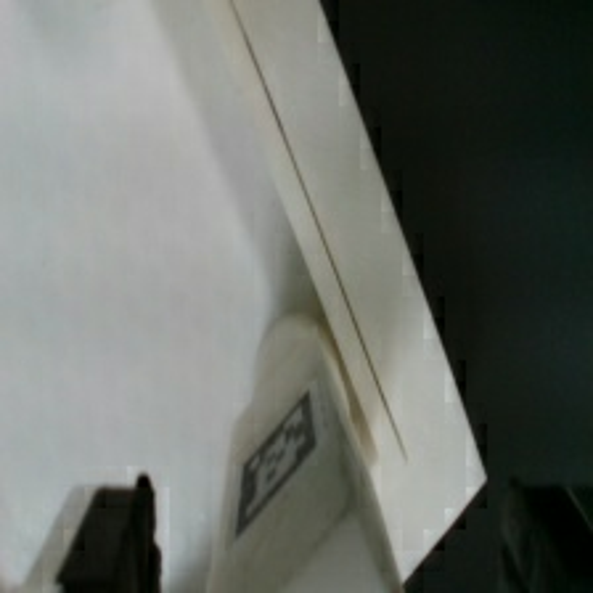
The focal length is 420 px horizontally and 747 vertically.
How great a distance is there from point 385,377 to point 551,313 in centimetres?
7.9

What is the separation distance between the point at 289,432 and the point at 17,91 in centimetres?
11.5

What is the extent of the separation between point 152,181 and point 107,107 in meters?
0.019

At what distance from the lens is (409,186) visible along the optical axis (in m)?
0.153

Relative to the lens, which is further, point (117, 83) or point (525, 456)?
point (525, 456)

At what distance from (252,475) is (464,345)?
0.100 meters

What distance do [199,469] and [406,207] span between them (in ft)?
0.309

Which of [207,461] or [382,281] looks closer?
[382,281]

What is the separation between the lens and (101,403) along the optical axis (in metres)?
0.151

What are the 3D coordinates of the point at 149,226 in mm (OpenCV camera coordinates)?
(-53, -13, 145)

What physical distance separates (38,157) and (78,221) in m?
0.017

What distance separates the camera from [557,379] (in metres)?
0.166

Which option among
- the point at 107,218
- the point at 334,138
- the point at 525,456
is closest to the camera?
the point at 334,138

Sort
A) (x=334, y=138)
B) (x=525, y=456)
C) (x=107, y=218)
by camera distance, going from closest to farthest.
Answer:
1. (x=334, y=138)
2. (x=107, y=218)
3. (x=525, y=456)

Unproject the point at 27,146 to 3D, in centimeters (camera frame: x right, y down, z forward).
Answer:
(-9.1, -2.7, 14.0)

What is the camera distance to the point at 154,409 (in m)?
0.152

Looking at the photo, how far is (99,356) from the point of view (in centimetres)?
14.9

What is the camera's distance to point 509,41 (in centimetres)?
15.0

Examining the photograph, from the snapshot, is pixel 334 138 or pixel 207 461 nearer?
pixel 334 138

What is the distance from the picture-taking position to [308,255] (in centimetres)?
12.4

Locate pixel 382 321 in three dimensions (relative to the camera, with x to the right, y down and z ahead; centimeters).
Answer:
(2.5, 0.5, 12.8)

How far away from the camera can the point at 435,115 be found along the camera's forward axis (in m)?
0.151

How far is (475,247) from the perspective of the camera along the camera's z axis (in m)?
0.158
